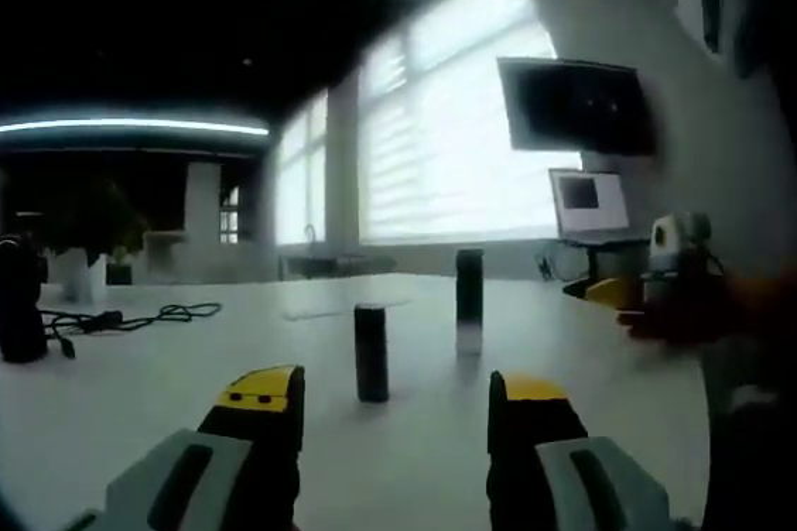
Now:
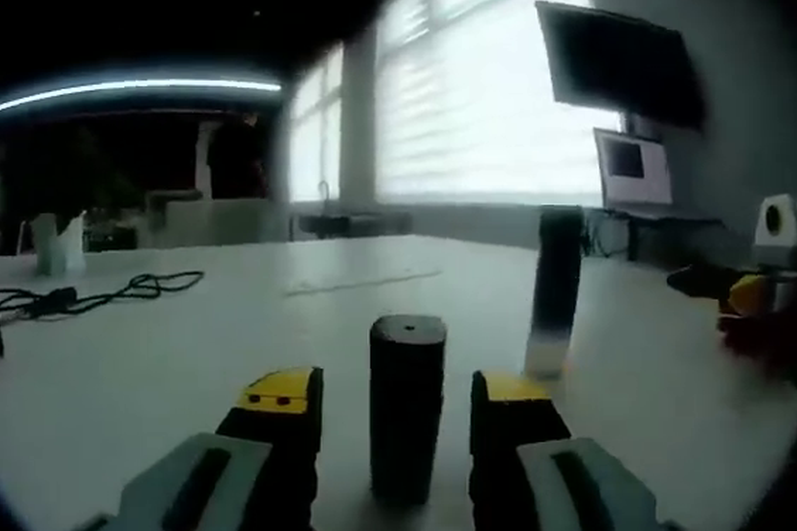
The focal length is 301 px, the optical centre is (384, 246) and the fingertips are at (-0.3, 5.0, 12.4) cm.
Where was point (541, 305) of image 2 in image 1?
[459, 311]
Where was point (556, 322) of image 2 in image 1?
[470, 321]
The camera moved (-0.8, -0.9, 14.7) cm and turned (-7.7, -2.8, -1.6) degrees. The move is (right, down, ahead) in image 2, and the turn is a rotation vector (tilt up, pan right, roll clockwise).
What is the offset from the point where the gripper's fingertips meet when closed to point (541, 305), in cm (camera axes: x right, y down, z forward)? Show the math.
Same point in image 1: (459, 311)
Lens distortion: too large to triangulate
Depth by eye: about 18.5 cm
Right of the camera: about 11.0 cm
Down from the camera: about 4.1 cm
From the fingertips = (right, down, depth) - fingertips = (11.0, 4.1, 18.5) - (-0.3, 5.0, 12.4) = (11.3, -0.9, 6.1) cm
Would the fingertips close on that exact spot? no
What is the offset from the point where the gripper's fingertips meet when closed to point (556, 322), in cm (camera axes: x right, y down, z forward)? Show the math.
Same point in image 1: (470, 321)
Lens distortion: too large to triangulate
Depth by eye: about 18.2 cm
Right of the camera: about 12.1 cm
Down from the camera: about 5.4 cm
From the fingertips = (right, down, depth) - fingertips = (12.1, 5.4, 18.2) - (-0.3, 5.0, 12.4) = (12.4, 0.4, 5.8) cm
Would the fingertips close on that exact spot? no
